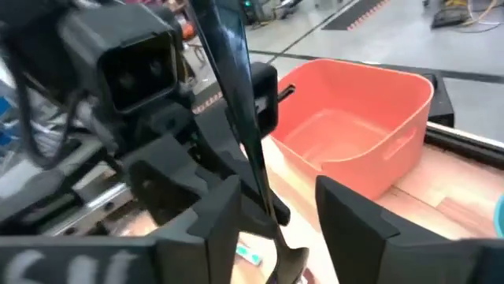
Q1. Calculate the tool-frame translation, excluding approach, that aligns the gripper with the black spoon.
(a) left: 0.9 inches; down: 2.6 inches
(b) left: 0.9 inches; up: 2.6 inches
(c) right: 0.9 inches; up: 2.6 inches
(d) right: 0.9 inches; down: 2.6 inches
A1. (b) left: 0.9 inches; up: 2.6 inches

Q2. Is the gripper more to the left than the orange bin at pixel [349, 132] is?
(a) No
(b) Yes
A2. (b) Yes

Q3. What's the approach-axis offset to the orange bin from the fingertips?
(a) 14.6 inches
(b) 10.3 inches
A3. (a) 14.6 inches

